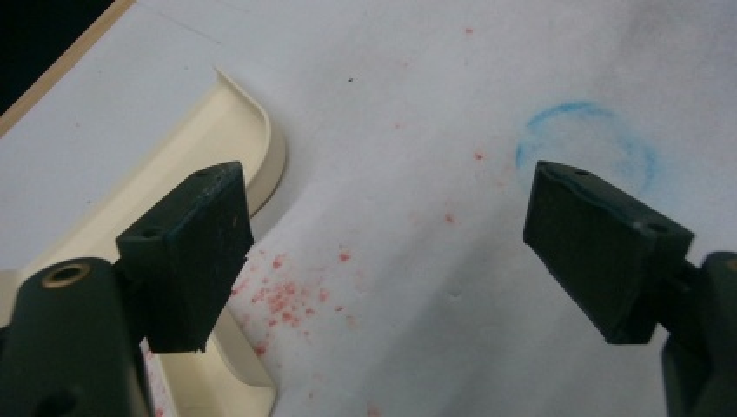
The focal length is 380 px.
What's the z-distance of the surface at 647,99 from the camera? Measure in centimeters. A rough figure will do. 14 centimeters
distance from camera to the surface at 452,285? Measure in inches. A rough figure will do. 5 inches
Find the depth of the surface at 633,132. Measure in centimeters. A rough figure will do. 14 centimeters
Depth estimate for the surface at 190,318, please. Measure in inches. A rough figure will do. 3 inches
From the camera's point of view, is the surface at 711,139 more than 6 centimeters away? yes
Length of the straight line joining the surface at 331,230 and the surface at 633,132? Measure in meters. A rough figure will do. 0.12 meters
